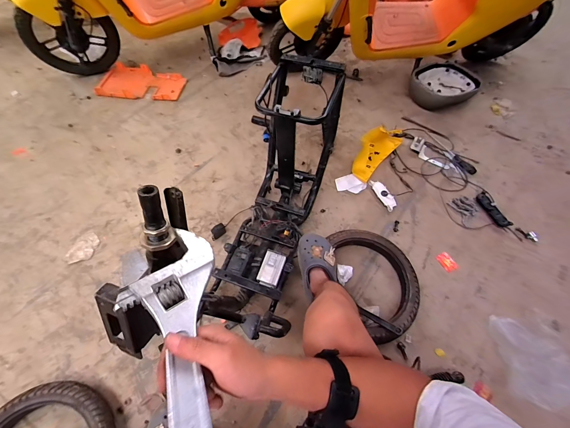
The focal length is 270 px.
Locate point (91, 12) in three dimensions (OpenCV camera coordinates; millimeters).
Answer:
(-860, -896, 1194)

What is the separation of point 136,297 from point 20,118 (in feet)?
5.07

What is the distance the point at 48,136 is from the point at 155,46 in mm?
785

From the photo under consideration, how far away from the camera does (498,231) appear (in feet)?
3.59

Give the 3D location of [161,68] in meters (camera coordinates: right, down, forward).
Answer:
(-0.684, -0.806, 1.489)

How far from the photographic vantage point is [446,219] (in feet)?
3.56

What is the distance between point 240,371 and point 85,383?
76.8 cm

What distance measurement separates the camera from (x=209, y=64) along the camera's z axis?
5.093 ft

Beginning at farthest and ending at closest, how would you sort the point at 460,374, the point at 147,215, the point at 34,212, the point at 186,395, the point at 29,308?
the point at 34,212
the point at 29,308
the point at 460,374
the point at 147,215
the point at 186,395

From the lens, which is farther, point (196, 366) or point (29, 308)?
point (29, 308)

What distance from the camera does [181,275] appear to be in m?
0.31

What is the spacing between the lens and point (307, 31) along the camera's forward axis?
1.21 metres

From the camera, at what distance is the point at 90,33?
1272 millimetres

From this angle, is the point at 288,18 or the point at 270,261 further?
the point at 288,18

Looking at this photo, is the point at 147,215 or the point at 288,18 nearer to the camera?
the point at 147,215

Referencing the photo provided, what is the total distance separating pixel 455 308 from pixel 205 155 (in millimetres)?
1134

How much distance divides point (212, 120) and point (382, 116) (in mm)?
885

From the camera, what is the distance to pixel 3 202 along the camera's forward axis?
104.4cm

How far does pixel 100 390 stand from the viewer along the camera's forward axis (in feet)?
2.37

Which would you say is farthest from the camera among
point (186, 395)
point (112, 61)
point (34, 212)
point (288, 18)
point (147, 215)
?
point (112, 61)

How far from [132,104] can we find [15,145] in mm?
512

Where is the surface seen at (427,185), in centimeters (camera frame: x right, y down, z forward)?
(62.8, -12.5, 118.3)

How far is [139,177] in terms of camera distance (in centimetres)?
111.8
